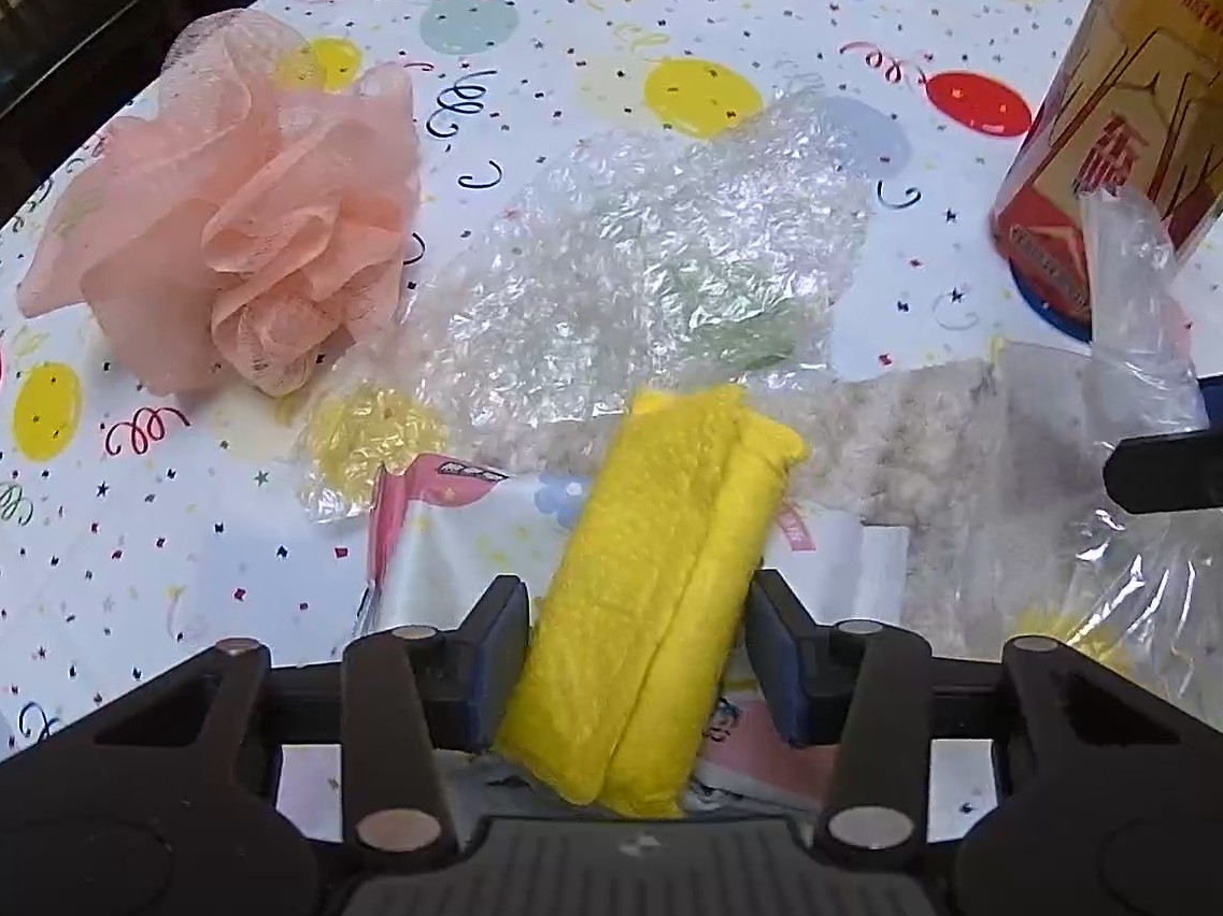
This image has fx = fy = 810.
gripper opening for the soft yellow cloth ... 3.6 cm
